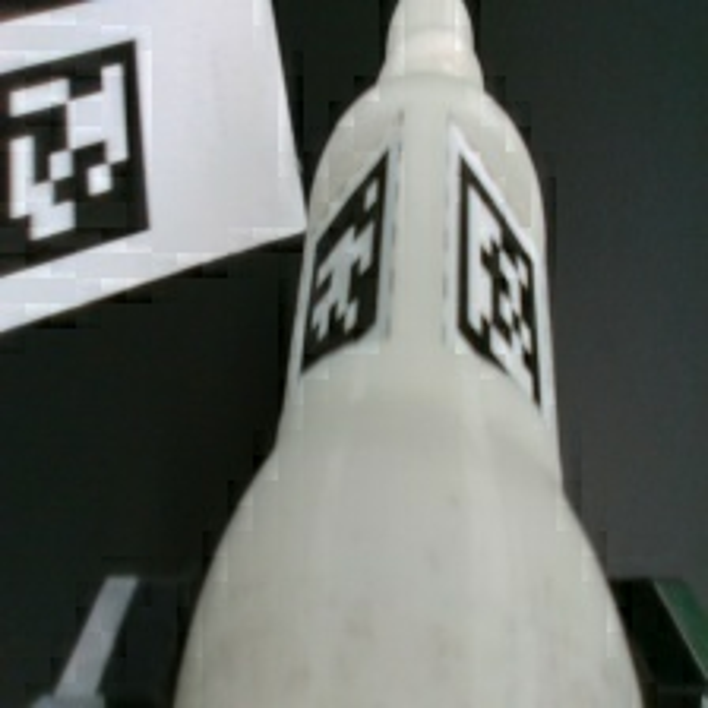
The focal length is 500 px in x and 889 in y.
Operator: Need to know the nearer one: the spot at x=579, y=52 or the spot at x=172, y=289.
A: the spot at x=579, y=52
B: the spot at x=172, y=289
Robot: B
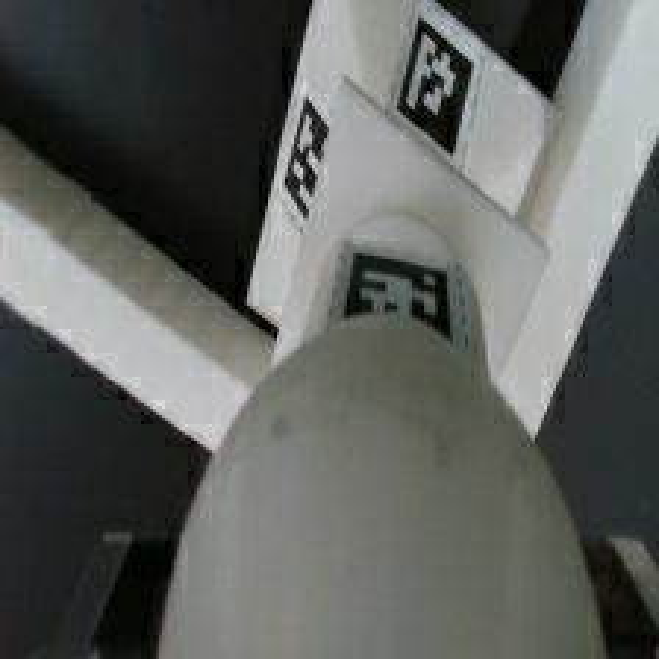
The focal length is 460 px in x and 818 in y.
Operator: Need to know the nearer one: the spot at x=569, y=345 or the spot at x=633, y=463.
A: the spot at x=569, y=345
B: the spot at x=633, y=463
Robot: A
